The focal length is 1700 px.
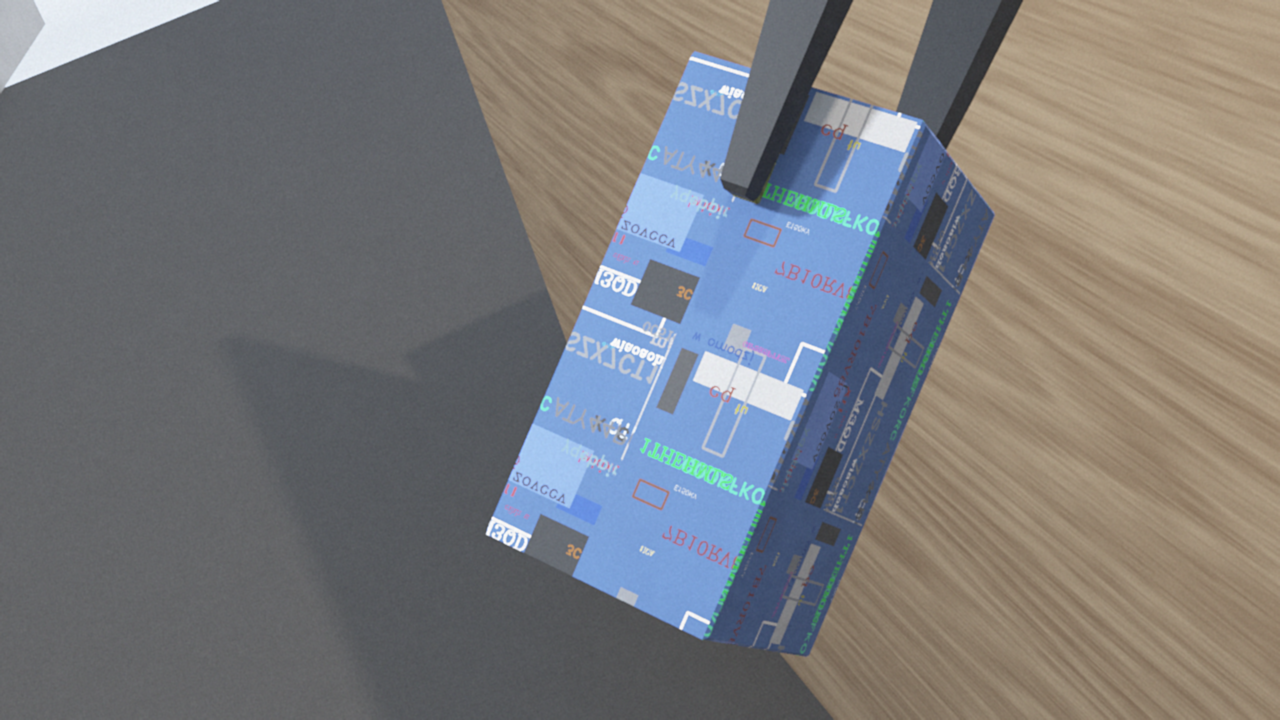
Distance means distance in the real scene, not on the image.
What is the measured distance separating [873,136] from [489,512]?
1.93 m

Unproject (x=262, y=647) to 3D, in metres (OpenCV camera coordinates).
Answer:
(-0.482, 0.367, 2.166)

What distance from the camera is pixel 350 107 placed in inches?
149.29

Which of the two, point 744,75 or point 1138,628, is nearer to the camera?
point 744,75

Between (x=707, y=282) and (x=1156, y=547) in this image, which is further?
(x=1156, y=547)

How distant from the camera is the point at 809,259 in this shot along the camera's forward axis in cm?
37.6

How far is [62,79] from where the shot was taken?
4.66m

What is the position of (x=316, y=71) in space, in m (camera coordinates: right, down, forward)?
(-0.777, -0.693, 4.078)

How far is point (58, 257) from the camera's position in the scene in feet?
11.59

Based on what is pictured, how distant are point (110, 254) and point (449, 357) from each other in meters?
1.13

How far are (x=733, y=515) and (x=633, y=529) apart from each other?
24 millimetres

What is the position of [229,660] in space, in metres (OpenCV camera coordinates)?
(-0.523, 0.383, 2.162)

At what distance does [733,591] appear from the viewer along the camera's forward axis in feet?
1.22

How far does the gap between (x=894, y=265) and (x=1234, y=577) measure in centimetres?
49.4

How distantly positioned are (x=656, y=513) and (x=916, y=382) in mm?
87

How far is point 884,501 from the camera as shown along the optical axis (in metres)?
1.27

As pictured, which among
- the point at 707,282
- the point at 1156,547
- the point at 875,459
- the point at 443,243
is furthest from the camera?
the point at 443,243

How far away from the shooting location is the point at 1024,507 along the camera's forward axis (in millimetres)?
1016

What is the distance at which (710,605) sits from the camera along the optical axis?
36.9cm

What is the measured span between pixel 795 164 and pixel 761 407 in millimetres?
56

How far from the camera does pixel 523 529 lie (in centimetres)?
39.1

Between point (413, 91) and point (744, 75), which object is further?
point (413, 91)

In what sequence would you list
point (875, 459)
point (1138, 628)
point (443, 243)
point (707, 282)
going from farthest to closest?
point (443, 243) > point (1138, 628) > point (875, 459) > point (707, 282)
